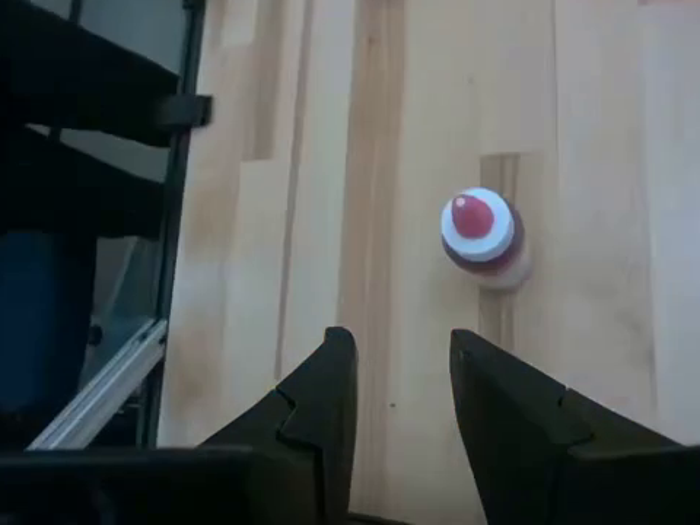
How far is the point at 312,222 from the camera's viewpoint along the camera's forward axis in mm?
321

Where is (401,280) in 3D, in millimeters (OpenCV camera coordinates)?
(32, 11, 288)

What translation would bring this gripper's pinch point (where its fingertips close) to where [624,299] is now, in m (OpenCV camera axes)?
(0.128, 0.000, 0.128)

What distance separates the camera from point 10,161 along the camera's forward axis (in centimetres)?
82.5

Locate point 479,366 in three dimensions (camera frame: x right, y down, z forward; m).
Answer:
(0.023, 0.019, 0.085)

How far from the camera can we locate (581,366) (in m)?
0.240

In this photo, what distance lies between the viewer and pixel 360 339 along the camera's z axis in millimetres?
293

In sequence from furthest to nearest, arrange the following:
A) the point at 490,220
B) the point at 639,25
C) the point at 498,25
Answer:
the point at 498,25 > the point at 639,25 > the point at 490,220

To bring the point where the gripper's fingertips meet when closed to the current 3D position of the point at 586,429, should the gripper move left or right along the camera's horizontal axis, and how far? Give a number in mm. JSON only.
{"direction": "right", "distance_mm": 19}

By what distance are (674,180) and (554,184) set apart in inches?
2.25

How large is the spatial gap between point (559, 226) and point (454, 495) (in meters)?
0.157

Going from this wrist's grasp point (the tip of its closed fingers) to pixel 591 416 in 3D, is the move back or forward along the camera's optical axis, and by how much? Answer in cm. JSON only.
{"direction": "back", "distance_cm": 4.4}

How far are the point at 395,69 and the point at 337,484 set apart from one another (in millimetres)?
291

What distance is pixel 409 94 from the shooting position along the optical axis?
306 mm

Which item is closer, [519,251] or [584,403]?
[584,403]

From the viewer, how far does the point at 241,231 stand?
344 mm

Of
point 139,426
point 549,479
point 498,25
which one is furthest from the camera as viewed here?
point 139,426

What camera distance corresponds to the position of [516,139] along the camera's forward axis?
0.273 metres

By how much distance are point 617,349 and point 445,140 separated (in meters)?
0.152

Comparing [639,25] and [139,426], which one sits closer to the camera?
[639,25]

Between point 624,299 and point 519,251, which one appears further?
point 624,299

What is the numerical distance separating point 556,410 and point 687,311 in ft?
0.683

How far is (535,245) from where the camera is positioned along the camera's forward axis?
0.852 ft

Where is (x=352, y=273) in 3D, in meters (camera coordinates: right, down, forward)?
(0.002, 0.007, 0.302)

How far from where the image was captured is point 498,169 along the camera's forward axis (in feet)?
0.901

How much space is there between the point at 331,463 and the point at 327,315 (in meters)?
0.235

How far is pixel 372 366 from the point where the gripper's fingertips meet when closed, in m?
0.183
